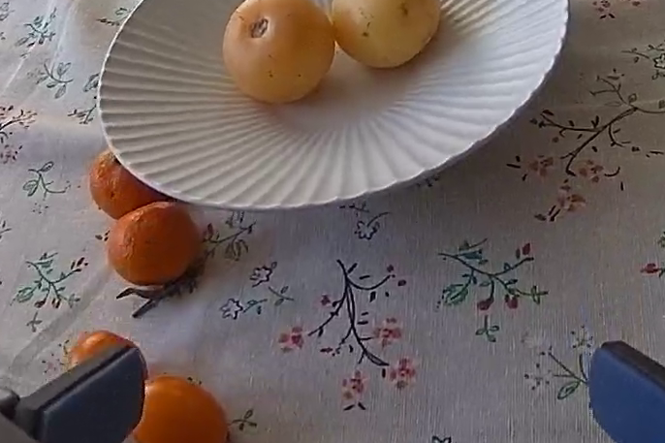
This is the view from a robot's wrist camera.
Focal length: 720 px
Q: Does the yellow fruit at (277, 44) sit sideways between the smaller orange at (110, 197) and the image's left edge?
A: no
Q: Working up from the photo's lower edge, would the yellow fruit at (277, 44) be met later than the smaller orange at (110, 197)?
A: yes
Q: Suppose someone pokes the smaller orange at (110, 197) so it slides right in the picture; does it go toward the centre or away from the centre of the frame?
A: toward the centre
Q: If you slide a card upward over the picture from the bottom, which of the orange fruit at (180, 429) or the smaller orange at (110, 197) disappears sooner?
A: the orange fruit
